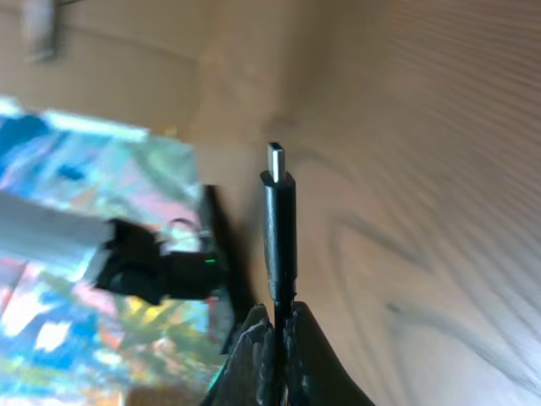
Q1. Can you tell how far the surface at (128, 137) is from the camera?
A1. Looks like 933 millimeters.

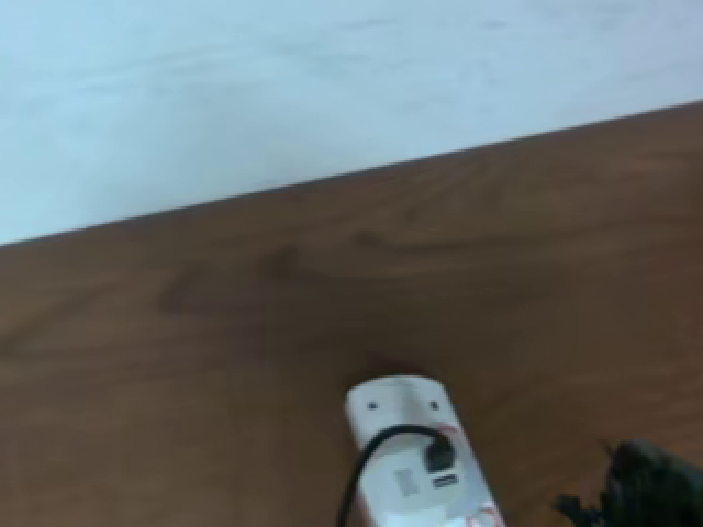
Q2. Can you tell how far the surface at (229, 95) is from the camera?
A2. Looks like 520 millimeters.

